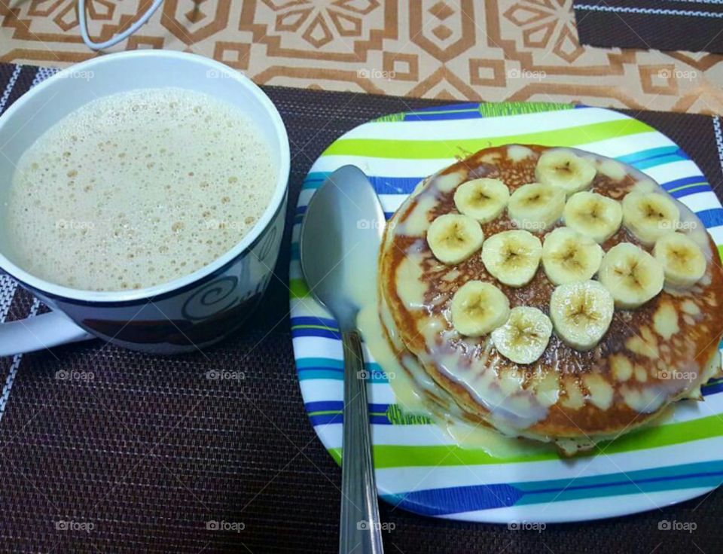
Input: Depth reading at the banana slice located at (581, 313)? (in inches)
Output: The depth of the banana slice located at (581, 313) is 14.7 inches.
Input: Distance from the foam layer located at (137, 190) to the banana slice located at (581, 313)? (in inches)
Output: The real-world distance between the banana slice located at (581, 313) and the foam layer located at (137, 190) is approximately 7.1 inches.
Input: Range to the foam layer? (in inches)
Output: The camera is separated from the foam layer by 14.0 inches.
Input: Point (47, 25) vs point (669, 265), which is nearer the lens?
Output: Comparing how far point (47, 25) and point (669, 265) are from the camera, the nearer is point (669, 265).
